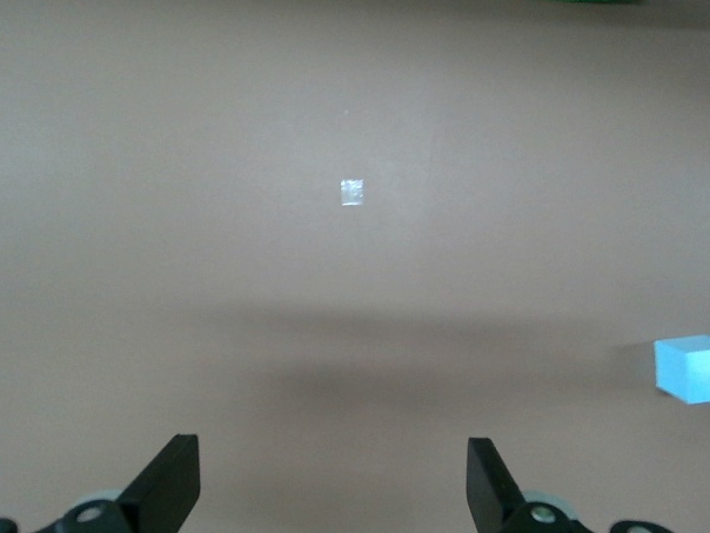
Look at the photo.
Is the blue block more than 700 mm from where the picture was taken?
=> no
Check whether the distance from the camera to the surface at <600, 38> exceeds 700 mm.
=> no
